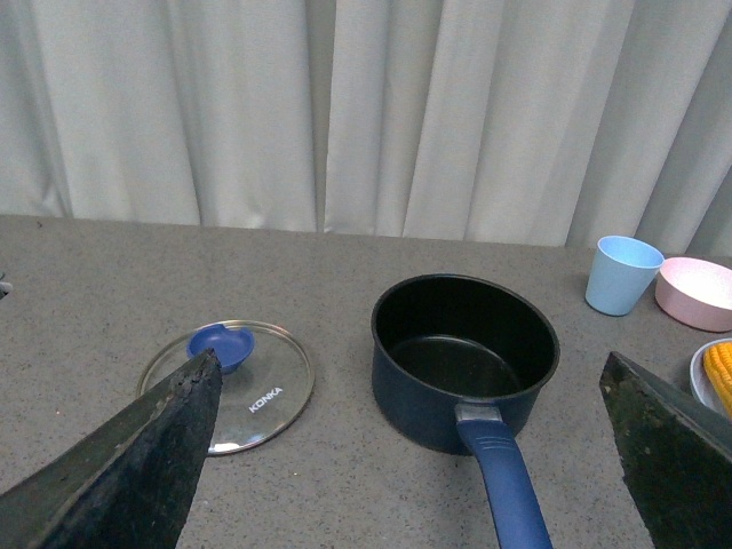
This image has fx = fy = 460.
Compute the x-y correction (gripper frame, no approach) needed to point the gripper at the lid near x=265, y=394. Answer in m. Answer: 0.108 m left / 0.252 m down
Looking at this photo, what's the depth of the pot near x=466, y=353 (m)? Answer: 0.507 m
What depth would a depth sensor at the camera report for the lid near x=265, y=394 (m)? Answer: 0.447 m
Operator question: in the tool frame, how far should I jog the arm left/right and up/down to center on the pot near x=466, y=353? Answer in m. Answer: 0.102 m right / 0.256 m down
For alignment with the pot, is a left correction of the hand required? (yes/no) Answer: No
